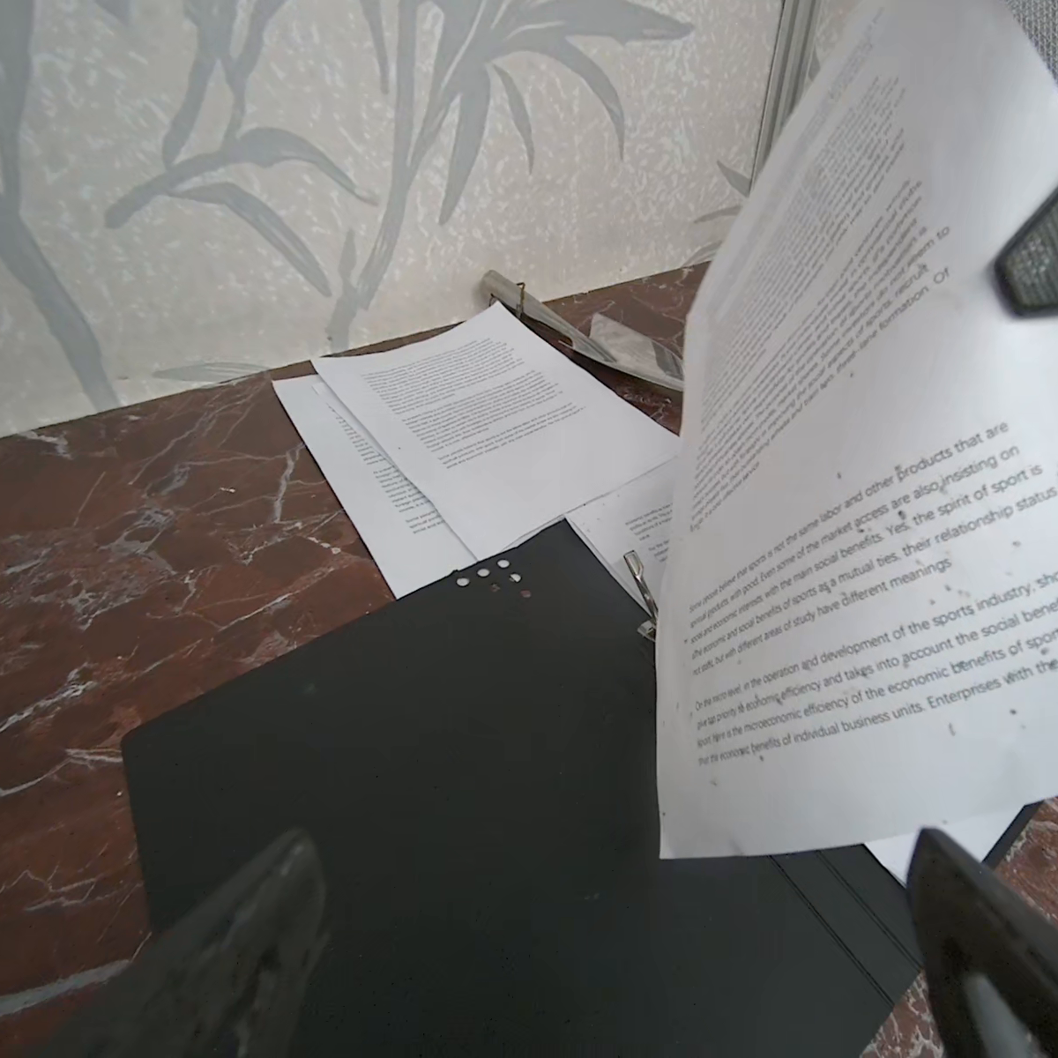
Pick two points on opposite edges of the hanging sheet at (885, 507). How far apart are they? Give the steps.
Real size ≈ 24.5 cm
Endpoints: (757, 186), (1006, 810)
Apparent size = sqrt((1006 - 757)^2 + (810 - 186)^2) = 672 px
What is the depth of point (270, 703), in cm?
32.2
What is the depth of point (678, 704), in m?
0.244
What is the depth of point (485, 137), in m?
0.609
